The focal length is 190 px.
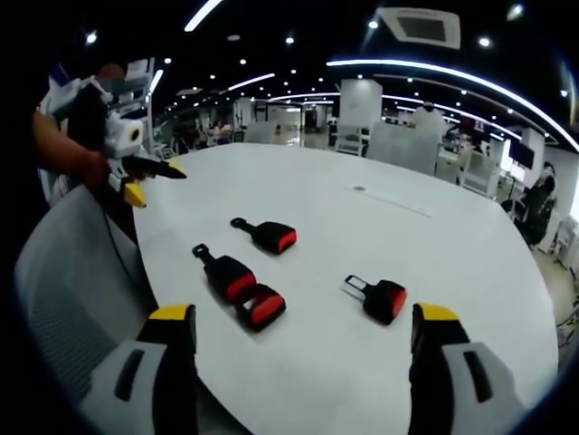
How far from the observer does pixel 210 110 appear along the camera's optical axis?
5.35 m

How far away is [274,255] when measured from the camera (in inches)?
12.36

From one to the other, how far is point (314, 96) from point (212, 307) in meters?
6.95

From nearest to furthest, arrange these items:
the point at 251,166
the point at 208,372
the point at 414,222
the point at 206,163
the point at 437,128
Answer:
1. the point at 208,372
2. the point at 414,222
3. the point at 251,166
4. the point at 206,163
5. the point at 437,128

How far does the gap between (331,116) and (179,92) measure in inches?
206.50

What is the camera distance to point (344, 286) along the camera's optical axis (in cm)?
25.5

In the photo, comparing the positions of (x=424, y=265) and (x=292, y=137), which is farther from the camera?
(x=292, y=137)

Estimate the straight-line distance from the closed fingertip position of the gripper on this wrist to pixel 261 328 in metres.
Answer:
0.10

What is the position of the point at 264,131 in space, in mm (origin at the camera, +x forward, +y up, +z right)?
(1672, 868, -312)

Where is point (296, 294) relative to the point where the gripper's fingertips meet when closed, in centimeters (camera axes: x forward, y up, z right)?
(11.8, -3.5, -0.5)

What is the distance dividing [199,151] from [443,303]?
1825 millimetres

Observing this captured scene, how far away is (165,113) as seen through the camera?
14.524 ft

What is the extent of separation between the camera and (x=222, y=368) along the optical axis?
5.71 inches

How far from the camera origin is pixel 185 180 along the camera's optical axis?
70.6cm

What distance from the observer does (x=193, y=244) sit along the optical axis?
0.33m

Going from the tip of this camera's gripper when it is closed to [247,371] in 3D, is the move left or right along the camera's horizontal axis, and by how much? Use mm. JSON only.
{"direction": "left", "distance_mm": 55}

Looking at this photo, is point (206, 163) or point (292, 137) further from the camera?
point (292, 137)

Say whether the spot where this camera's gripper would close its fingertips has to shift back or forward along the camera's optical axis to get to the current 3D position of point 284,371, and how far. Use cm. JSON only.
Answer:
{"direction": "forward", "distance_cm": 2.5}

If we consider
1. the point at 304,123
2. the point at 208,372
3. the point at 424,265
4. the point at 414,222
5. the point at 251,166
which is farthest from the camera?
the point at 304,123

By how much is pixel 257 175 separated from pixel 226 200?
0.819 ft

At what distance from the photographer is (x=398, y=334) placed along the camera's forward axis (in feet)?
0.58

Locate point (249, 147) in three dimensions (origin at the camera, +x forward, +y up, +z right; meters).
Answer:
(1.469, 0.623, -0.398)

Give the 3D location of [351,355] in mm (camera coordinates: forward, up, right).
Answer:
(163, -145, 59)

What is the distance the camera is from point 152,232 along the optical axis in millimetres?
359

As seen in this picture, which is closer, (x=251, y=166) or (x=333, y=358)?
(x=333, y=358)

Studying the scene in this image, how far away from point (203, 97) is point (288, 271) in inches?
284.69

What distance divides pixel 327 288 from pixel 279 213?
237mm
